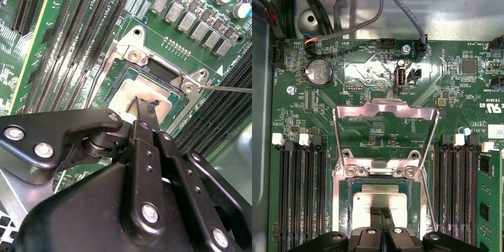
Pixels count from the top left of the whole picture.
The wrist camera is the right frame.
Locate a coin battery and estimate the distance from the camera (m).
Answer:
(320, 71), 0.164 m

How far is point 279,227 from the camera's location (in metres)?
0.16

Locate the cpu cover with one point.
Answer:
(385, 110)

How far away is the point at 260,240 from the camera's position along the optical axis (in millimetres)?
157

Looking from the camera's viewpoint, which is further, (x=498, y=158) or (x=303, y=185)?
(x=303, y=185)

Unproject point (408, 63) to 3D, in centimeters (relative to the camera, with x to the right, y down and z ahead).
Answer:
(2.5, -5.1, 17.2)

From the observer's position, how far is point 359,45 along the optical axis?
6.75 inches

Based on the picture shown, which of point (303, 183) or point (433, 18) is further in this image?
point (433, 18)

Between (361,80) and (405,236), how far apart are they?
0.12 meters

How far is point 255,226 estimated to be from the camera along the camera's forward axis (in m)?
0.15

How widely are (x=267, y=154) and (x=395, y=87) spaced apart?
0.12 meters

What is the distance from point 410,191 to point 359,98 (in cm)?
8.4

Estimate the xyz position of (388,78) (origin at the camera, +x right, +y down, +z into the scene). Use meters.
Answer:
(0.008, -0.039, 0.171)

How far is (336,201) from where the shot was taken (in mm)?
164

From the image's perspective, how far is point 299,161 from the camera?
0.16 m

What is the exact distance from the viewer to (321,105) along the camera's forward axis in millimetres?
168

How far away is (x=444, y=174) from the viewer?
0.547 ft

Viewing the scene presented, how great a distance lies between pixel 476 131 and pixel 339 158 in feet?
0.37
